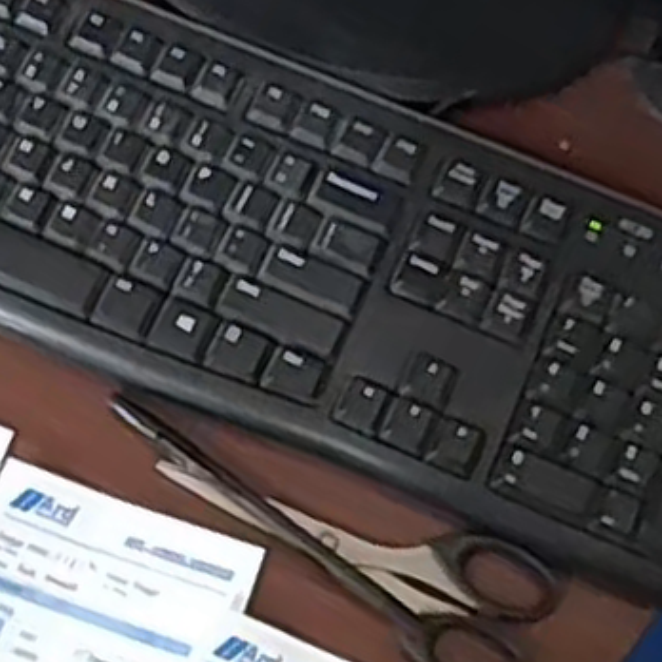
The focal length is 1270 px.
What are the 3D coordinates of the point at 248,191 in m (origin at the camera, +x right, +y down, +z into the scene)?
(-0.033, -0.056, 0.508)

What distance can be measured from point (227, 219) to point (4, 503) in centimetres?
14.0

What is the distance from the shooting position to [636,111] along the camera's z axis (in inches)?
22.14

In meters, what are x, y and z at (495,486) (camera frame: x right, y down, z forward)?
(0.061, 0.058, 0.482)

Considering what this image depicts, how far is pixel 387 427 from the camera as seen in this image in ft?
1.593

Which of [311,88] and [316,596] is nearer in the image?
[316,596]

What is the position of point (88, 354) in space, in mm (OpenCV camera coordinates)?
(-94, 9, 486)

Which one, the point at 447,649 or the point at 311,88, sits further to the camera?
the point at 311,88

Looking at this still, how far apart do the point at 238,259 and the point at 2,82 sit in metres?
0.126

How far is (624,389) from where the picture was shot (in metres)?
0.493

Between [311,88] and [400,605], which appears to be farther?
[311,88]

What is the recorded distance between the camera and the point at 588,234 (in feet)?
1.690

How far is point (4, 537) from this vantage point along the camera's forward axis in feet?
1.526

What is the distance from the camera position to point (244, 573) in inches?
18.62

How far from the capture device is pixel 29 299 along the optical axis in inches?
19.28

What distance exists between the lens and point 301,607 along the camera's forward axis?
472mm

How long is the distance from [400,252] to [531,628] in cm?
15.1

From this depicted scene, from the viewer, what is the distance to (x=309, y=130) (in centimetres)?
52.2

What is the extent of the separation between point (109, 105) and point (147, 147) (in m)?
0.026

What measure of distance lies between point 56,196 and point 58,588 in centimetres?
15.4

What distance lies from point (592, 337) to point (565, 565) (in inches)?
3.47
